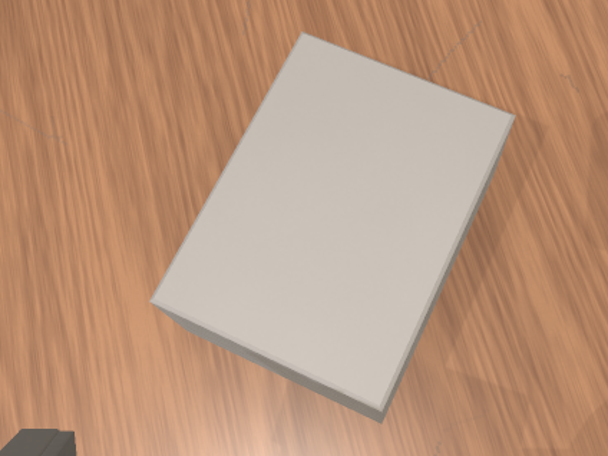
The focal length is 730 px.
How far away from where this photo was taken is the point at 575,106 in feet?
0.580

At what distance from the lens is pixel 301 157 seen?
0.146m

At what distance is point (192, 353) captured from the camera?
0.166 meters

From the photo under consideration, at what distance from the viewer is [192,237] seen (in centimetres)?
14.3

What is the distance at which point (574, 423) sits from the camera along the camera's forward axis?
0.498 ft

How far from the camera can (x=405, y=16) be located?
19.0cm

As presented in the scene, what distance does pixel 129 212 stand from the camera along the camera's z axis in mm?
179
